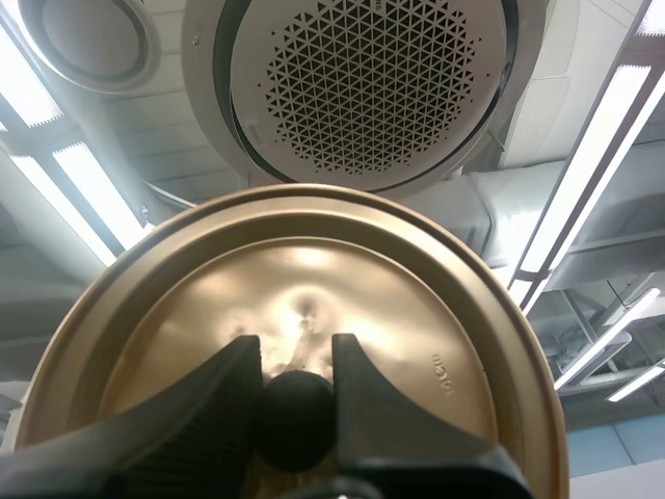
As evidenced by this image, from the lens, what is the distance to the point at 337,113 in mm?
1101

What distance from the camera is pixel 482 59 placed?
3.364 feet

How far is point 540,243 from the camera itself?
151.0 cm

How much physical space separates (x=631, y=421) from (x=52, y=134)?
475.7 cm

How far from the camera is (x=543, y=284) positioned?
63.46 inches

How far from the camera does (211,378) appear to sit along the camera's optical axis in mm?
93

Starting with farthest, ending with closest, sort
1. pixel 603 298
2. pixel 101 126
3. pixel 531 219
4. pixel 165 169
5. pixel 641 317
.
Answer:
pixel 603 298 > pixel 641 317 > pixel 165 169 > pixel 531 219 > pixel 101 126

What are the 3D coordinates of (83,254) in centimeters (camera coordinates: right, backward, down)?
(-126.4, -197.6, 2.8)

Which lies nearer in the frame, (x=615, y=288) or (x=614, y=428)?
(x=615, y=288)

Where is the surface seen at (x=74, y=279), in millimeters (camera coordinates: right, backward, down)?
(-1381, -2081, 159)

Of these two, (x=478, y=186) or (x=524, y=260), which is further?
(x=478, y=186)

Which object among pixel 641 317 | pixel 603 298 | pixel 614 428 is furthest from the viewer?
pixel 614 428

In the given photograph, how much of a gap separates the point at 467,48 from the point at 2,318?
96.61 inches

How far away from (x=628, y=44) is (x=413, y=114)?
0.533m

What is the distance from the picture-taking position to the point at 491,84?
1087mm

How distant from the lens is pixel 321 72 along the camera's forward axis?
1008mm

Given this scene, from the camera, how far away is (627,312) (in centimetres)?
236.3

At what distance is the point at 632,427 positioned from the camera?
12.039 feet

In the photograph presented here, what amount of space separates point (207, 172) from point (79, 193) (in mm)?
725

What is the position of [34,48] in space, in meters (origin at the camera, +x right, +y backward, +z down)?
(-0.775, -1.018, -0.509)

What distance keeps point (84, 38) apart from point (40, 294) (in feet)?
4.962

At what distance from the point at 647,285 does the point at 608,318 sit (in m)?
0.492
